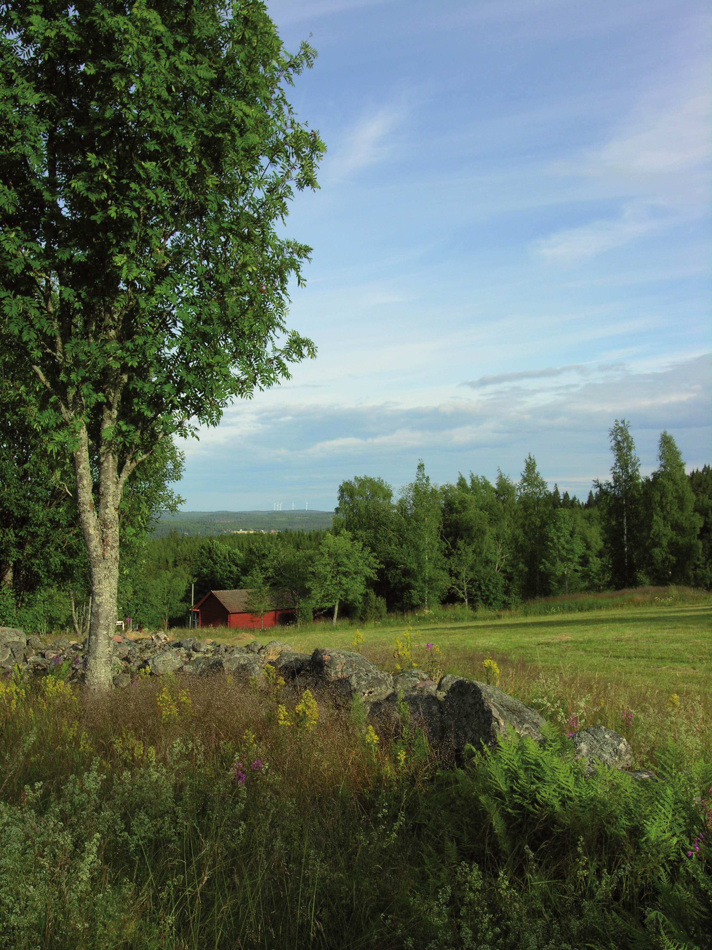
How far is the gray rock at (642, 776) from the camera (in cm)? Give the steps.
Opposite edges: (626, 773), (655, 774)
True size ≈ 21.5 cm
Size in pixels = √((655 − 626)² + (774 − 773)²) = 29 px
Focal length ≈ 570 px
Distance from the camera = focal length × true size / size in pixels = 570 × 21.5 / 29 = 422.6 cm
